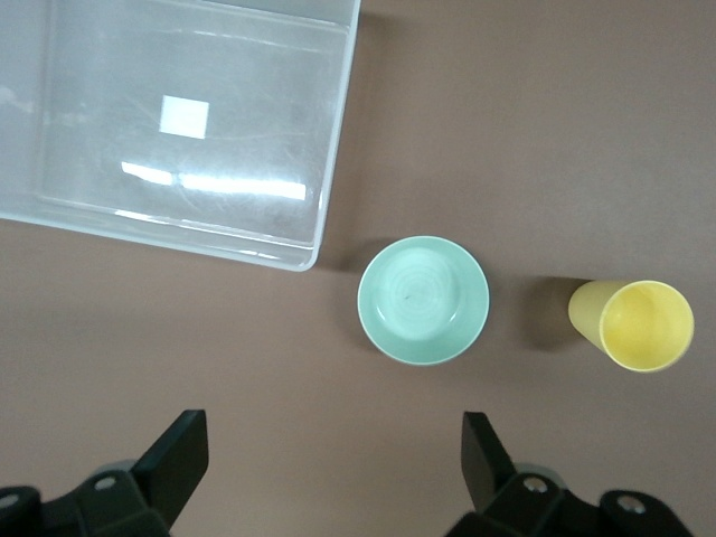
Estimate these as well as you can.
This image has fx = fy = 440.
depth margin pixel column 242, row 418 over the cup at column 642, row 326 - 6.0 centimeters
box (x, y) - column 258, row 113
sensor-to-pixel column 328, row 364 distance - 45.1 centimeters
